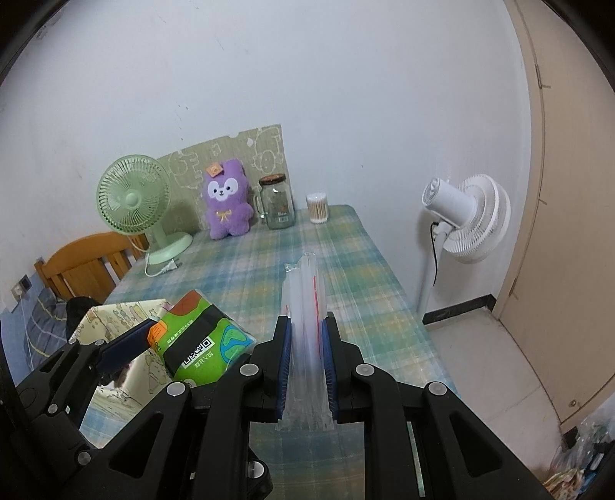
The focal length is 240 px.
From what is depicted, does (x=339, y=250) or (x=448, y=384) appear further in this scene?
(x=339, y=250)

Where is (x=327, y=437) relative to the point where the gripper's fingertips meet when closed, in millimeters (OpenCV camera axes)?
(22, 142, 69)

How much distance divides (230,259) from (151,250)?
0.317 meters

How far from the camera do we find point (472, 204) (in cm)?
54.3

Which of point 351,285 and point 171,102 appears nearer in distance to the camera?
point 351,285

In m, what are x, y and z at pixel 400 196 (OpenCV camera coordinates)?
(0.318, -0.231, 0.729)

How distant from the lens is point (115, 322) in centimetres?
28.9

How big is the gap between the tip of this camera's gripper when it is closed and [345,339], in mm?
196

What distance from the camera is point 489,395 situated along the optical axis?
68.7cm

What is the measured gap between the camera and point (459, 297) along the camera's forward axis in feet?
3.422

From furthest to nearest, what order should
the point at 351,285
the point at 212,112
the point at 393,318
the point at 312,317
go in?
the point at 212,112
the point at 351,285
the point at 393,318
the point at 312,317

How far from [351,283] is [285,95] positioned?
54.5 cm

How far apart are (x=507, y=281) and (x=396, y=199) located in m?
0.832

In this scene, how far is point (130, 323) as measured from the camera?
291 millimetres

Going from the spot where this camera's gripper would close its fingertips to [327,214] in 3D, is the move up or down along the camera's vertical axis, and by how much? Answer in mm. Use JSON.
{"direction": "up", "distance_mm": 172}

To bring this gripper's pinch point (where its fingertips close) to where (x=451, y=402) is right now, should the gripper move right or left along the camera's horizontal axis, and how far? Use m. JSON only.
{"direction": "right", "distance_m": 0.045}

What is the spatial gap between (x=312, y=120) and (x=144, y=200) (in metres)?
0.506

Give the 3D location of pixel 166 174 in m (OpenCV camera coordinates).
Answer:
(-0.355, -0.230, 0.495)

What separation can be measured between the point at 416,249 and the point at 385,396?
88.7 centimetres

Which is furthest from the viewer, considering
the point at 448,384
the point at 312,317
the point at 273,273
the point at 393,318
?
the point at 273,273

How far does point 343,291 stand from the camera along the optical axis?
1.275ft

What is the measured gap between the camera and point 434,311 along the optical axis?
1072 mm

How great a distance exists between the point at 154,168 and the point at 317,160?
45.8 centimetres

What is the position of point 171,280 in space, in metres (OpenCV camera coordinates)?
(-0.324, 0.037, 0.507)

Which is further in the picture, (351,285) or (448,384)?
(351,285)

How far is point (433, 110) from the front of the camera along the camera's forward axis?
566mm

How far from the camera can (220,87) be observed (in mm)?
505
